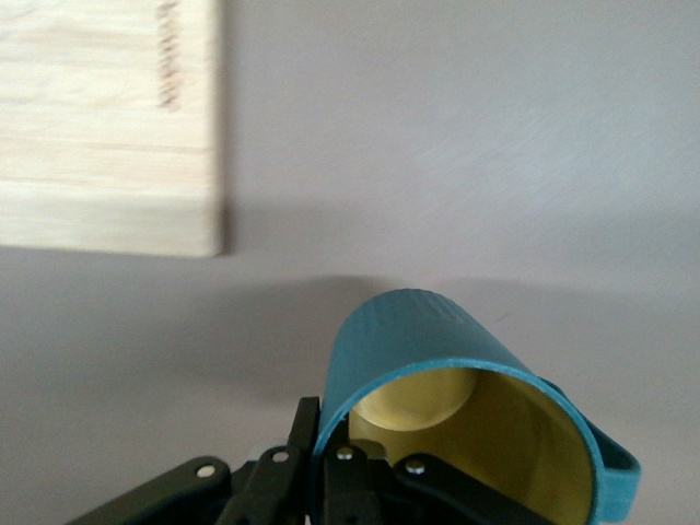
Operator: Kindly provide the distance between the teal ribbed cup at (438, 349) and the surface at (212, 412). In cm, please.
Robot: 22.0
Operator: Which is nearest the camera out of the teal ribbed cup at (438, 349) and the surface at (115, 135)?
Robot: teal ribbed cup at (438, 349)
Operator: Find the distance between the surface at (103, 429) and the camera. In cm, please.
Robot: 29.4
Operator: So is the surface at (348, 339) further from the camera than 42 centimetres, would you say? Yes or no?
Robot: No.
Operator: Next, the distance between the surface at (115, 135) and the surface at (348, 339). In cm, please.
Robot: 18.5
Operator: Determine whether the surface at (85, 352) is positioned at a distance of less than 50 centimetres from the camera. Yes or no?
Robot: Yes.
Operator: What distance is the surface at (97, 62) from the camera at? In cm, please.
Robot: 23.4
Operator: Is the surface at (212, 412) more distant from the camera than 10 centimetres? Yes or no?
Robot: Yes.
